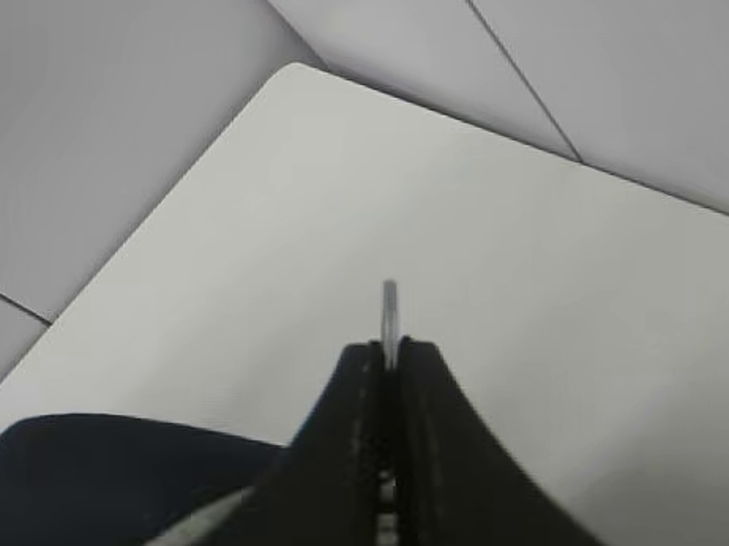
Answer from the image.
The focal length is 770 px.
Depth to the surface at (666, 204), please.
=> That's 35 centimetres.
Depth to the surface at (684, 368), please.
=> That's 30 centimetres.
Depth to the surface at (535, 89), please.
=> That's 38 centimetres.
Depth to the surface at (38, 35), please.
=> That's 67 centimetres.
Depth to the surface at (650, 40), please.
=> That's 26 centimetres.
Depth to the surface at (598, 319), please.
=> That's 34 centimetres.
